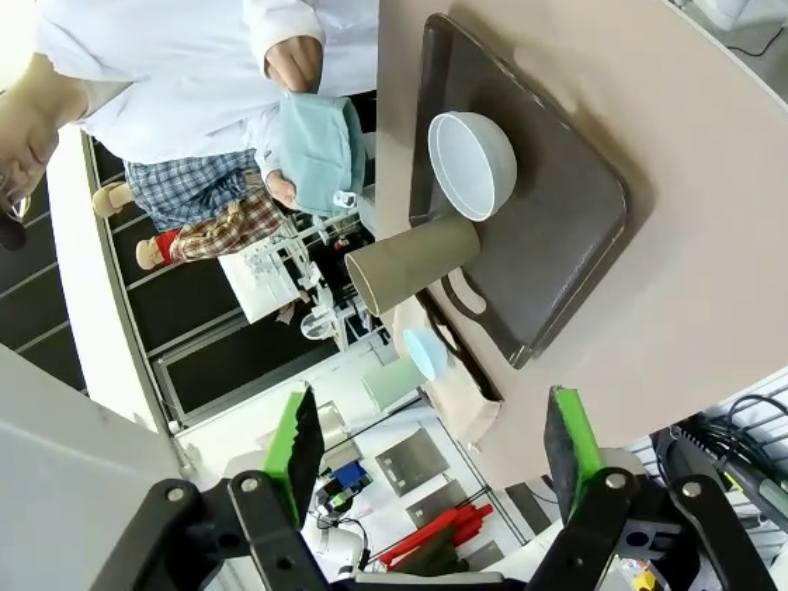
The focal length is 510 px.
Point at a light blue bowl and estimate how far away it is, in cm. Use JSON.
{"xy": [422, 351], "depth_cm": 95.0}
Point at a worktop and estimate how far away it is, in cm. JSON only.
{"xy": [714, 186], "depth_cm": 31.0}
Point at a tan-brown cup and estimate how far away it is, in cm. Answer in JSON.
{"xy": [408, 267], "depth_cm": 60.5}
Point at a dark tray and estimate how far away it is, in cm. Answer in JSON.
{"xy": [573, 233], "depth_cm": 47.4}
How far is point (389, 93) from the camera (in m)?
0.70
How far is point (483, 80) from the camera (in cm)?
48.7
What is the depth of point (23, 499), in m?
1.60
